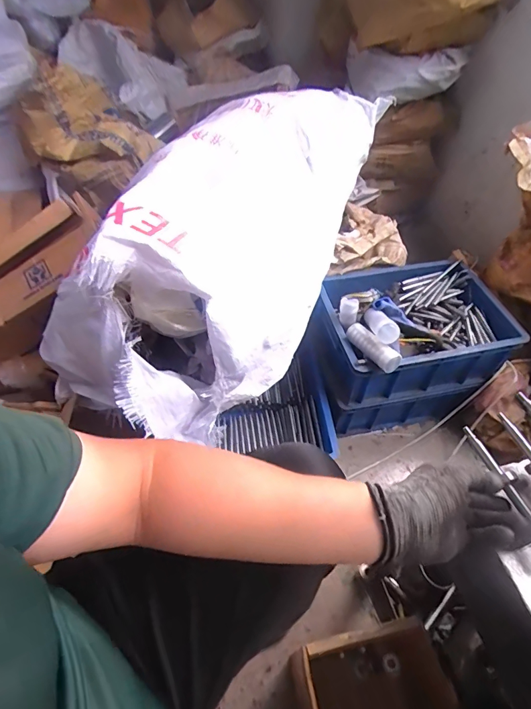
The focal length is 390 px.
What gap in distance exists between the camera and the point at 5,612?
0.734 ft

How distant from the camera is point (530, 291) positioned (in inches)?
38.40

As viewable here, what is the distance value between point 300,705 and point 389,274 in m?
0.92

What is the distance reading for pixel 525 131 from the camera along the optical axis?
0.89m

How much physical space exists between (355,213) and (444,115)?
63.0 cm

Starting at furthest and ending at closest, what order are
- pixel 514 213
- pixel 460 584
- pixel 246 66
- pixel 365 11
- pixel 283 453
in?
pixel 246 66, pixel 514 213, pixel 365 11, pixel 460 584, pixel 283 453

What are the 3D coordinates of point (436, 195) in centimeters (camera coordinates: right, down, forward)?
(68.4, -63.8, 157.7)

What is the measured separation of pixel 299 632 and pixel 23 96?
1.43 m

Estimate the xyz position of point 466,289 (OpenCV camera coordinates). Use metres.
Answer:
(0.519, -0.168, 1.013)

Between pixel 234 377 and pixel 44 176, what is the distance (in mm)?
1089

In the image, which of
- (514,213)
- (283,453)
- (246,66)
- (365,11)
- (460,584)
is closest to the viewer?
(283,453)

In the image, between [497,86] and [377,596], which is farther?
[497,86]

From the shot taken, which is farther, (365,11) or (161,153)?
(365,11)

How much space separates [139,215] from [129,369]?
0.806 ft

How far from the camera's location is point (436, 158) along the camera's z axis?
1489 mm

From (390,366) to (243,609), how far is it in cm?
51.0

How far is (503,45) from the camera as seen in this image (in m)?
1.22

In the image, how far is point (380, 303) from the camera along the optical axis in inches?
33.02

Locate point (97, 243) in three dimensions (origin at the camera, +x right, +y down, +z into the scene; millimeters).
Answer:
(-237, -156, 554)

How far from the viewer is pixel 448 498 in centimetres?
35.8

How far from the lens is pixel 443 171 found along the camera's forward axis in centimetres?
152.1

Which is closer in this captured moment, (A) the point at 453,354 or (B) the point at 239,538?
(B) the point at 239,538

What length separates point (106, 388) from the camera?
764 millimetres
